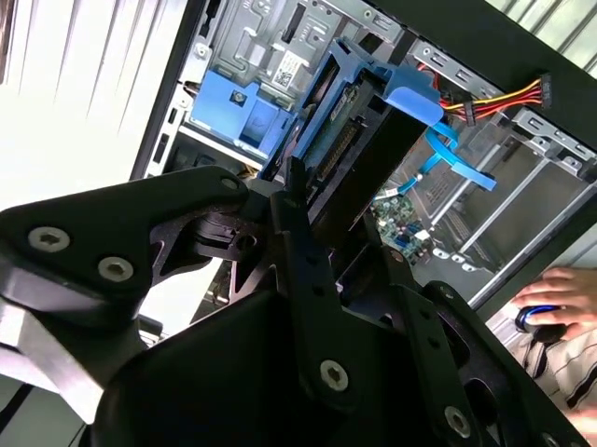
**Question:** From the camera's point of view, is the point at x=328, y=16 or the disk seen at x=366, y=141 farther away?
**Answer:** I'd go with the point at x=328, y=16.

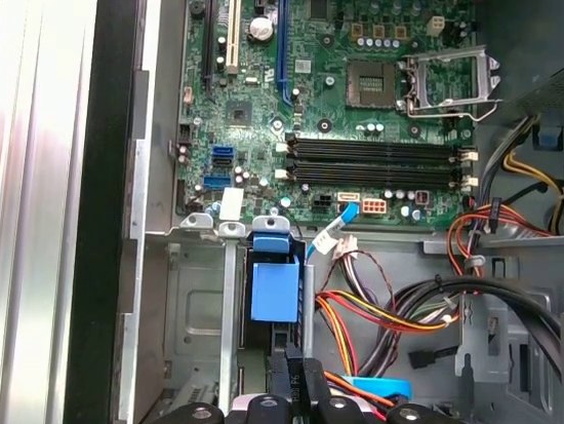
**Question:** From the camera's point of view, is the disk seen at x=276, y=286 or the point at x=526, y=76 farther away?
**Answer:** I'd go with the point at x=526, y=76.

